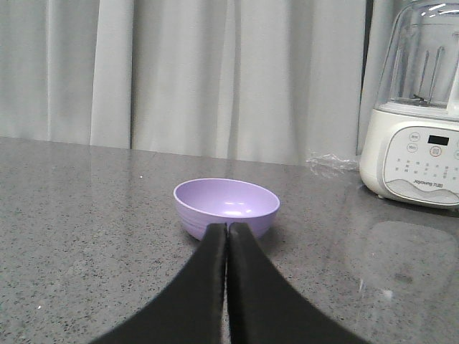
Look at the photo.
Should the hand be moved left or right to match up with the lavender bowl at (206,201)? left
find the forward offset of the lavender bowl at (206,201) from the fingertips along the gripper's axis 33.9 cm
